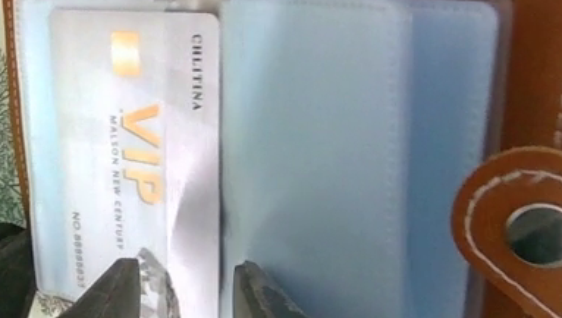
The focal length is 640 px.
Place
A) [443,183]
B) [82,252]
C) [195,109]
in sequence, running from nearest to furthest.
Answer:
[443,183], [195,109], [82,252]

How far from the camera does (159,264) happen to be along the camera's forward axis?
6.50 inches

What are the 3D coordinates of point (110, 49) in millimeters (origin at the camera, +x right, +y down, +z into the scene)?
(-43, -28, 157)

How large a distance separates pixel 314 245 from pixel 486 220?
0.114 ft

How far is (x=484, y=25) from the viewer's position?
11.1 centimetres

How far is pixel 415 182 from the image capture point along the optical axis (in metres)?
0.12

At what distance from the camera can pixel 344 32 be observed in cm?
11.8

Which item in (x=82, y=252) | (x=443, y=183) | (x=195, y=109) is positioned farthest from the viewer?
(x=82, y=252)

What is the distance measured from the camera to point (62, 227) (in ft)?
0.59

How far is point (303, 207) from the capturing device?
0.427 feet

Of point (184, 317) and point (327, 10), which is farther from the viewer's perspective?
point (184, 317)

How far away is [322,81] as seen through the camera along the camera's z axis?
4.84 inches

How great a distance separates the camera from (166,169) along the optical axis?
15.7 centimetres

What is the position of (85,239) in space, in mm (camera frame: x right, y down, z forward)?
(-56, 23, 176)

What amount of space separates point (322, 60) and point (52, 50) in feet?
0.27

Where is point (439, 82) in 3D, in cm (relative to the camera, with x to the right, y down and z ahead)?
(2.6, -1.3, 11.3)

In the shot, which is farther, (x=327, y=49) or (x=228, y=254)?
(x=228, y=254)

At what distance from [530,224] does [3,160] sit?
0.17m

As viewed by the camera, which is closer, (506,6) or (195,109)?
(506,6)

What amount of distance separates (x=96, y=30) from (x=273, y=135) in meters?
0.06

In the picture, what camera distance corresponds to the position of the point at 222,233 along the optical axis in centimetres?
15.1

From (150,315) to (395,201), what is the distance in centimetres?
8.6

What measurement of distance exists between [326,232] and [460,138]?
0.100ft
